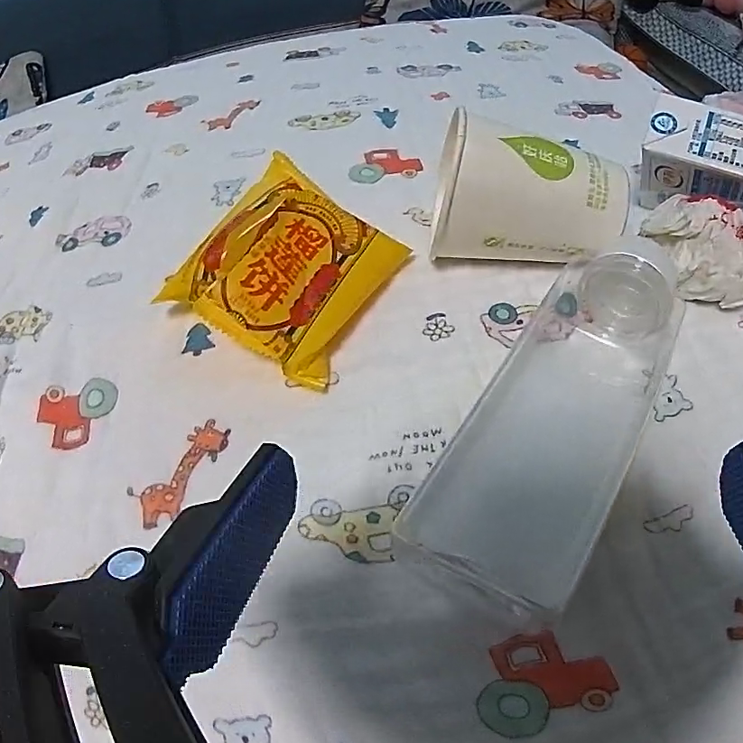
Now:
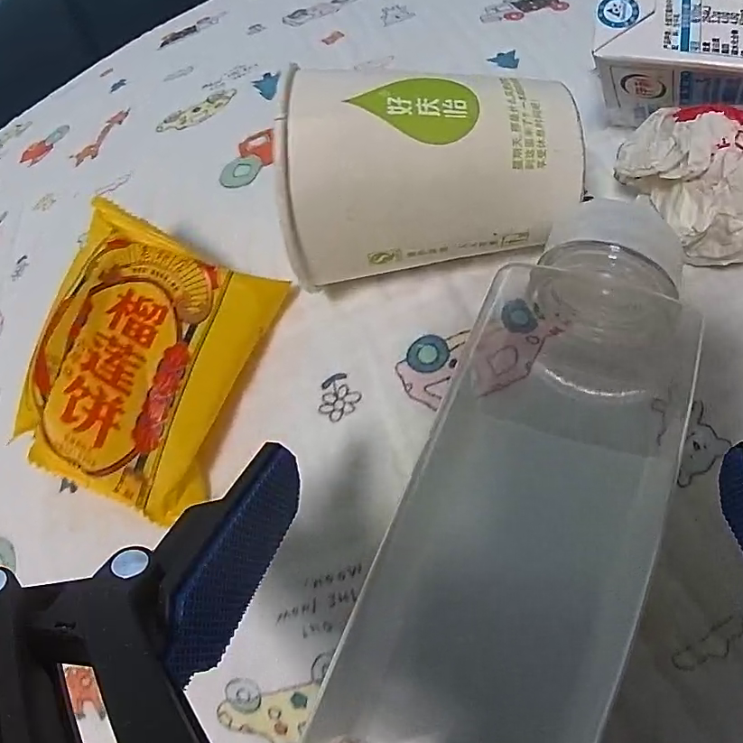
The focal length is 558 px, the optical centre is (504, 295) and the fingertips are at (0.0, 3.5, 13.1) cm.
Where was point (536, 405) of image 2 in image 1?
[569, 358]
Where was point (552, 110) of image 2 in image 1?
[615, 177]
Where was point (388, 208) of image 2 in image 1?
[506, 212]
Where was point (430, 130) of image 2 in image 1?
[544, 170]
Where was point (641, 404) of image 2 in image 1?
[636, 369]
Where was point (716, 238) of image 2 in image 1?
[699, 279]
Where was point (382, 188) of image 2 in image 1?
[508, 198]
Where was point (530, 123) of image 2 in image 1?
[601, 181]
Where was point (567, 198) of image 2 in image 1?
[611, 234]
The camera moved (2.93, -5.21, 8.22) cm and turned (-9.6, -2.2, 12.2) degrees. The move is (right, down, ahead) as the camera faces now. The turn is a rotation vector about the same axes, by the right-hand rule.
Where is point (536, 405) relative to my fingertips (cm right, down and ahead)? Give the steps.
Same point in image 1: (569, 358)
Lens distortion: small
Without the rotation = (569, 358) rotated by (9.6, 2.2, -12.2) degrees = (592, 248)
Disparity in y = 248 − 405 = -157 px
Pixels from centre = 248 − 295 = -47 px
Depth = (focal length × move down − pixels from centre × move ahead) / disparity = (558 × (-5.21) − (-47) × 8.22) / (-157) = (-2907.18 − (-386.34)) / (-157) = -2520.84 / (-157) = 16.1 cm
Right of the camera = (x − centre x) × depth / focal length = (536 − 504) × 16.1 / 558 = 0.9 cm
Down from the camera = (y − centre y) × depth / focal length = (405 − 295) × 16.1 / 558 = 3.2 cm
Offset = (right, down, depth) − fingertips = (0.9, 3.2, 16.1) − (0.0, 3.5, 13.1) = (0.9, -0.3, 3.0) cm
Between the fingers? no
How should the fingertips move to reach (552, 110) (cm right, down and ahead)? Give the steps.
Same point in image 1: (615, 177)
Lens distortion: small
Without the rotation = (615, 177) rotated by (9.6, 2.2, -12.2) degrees = (605, 49)
Disparity in y = 49 − 110 = -61 px
Pixels from centre = 49 − 295 = -246 px
Depth = (focal length × move down − pixels from centre × move ahead) / disparity = (558 × (-5.21) − (-246) × 8.22) / (-61) = (-2907.18 − (-2022.12)) / (-61) = -885.06 / (-61) = 14.5 cm
Right of the camera ≈ 1.3 cm
Down from the camera ≈ -5.1 cm
Offset = (right, down, depth) − fingertips = (1.3, -5.1, 14.5) − (0.0, 3.5, 13.1) = (1.3, -8.6, 1.4) cm
Between the fingers? no
